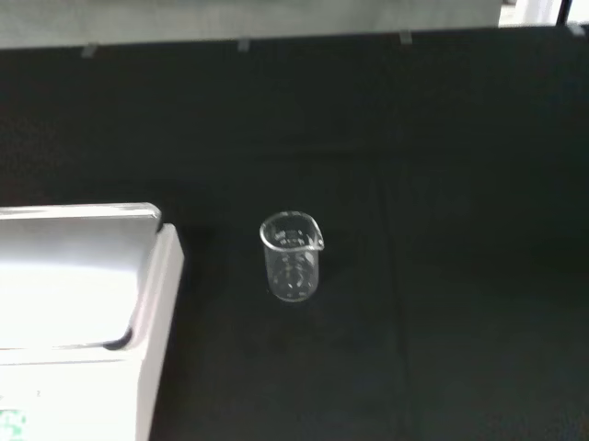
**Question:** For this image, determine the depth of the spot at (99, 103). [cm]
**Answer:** approx. 81.9 cm

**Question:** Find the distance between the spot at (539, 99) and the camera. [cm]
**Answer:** approx. 78.7 cm

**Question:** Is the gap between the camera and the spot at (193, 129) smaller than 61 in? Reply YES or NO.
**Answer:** YES

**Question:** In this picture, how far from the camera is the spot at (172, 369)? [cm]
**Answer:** approx. 49.8 cm

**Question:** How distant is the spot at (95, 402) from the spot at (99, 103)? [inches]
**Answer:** approx. 20.2 in

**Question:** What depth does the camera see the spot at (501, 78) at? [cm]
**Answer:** approx. 83.0 cm

